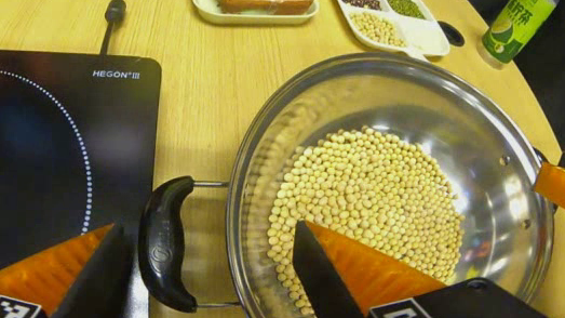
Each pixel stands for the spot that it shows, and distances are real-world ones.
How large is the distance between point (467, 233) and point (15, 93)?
1.108 ft

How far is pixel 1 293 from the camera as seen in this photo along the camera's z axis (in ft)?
0.250

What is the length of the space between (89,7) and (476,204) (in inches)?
15.90

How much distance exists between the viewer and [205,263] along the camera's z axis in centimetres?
19.3

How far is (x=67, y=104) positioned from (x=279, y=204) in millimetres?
145

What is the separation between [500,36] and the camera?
1.143ft

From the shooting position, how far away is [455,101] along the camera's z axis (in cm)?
24.3

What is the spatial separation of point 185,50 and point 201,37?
0.025 metres

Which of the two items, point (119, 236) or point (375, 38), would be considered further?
point (375, 38)

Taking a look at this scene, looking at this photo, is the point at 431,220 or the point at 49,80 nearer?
the point at 49,80

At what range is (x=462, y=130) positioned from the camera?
9.87 inches

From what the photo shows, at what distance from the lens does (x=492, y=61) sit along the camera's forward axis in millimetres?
380

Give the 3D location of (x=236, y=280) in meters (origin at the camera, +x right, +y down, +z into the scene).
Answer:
(-0.016, 0.057, 0.133)

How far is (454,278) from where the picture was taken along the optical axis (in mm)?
220

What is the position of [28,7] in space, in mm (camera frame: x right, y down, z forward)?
(-251, -160, 242)

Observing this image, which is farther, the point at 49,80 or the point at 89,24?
the point at 89,24

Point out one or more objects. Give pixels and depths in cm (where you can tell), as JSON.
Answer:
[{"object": "green bottle", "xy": [521, 11]}, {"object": "steel pot", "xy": [473, 156], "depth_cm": 25.1}]

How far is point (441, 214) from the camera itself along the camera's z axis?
0.242 m
